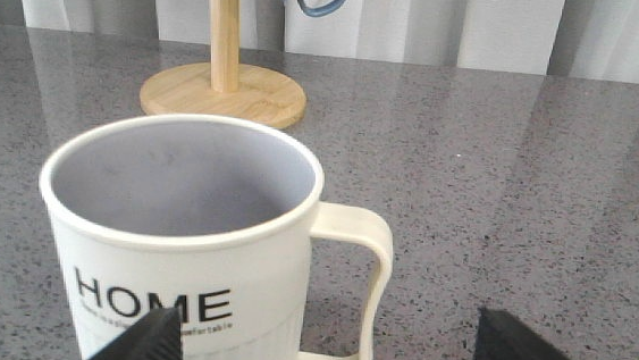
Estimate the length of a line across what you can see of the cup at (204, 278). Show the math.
Physical size ≈ 10.1 cm
Edge pixels: (71, 312), (390, 233)
Size in the image = sqrt((390 - 71)^2 + (312 - 233)^2) = 329 px
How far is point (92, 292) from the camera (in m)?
0.16
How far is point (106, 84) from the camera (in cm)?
47.3
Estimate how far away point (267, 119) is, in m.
0.42
